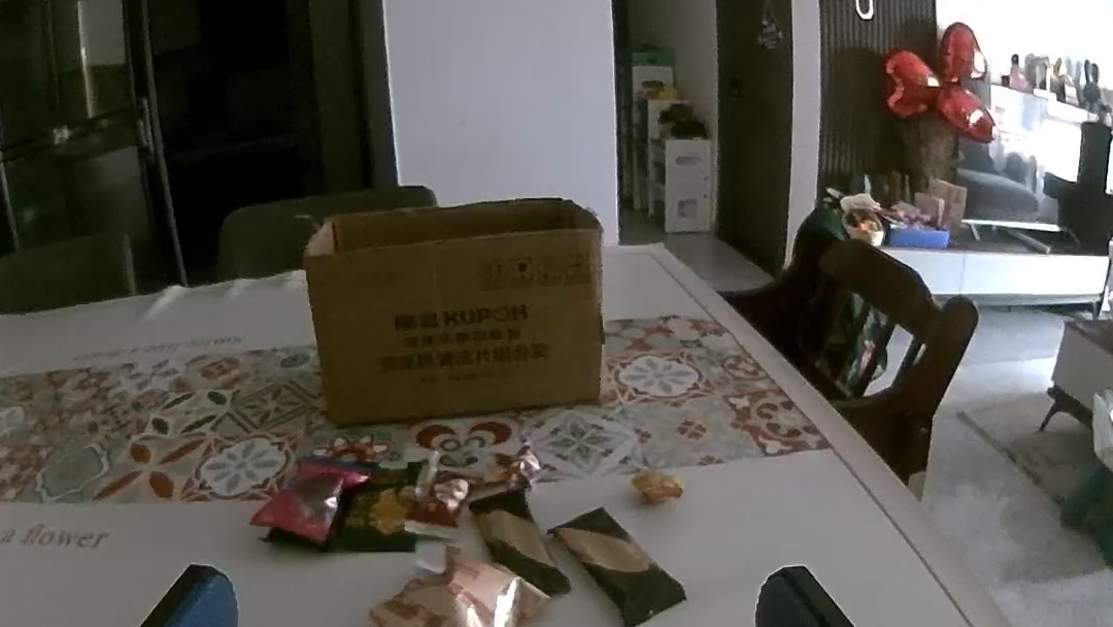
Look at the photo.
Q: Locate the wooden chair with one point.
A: (x=868, y=338)
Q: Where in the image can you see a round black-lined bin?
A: not in frame
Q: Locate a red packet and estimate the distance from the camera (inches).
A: (x=299, y=495), 15.8 inches
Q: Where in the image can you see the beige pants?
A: not in view
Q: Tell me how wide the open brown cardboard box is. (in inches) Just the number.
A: 9.0
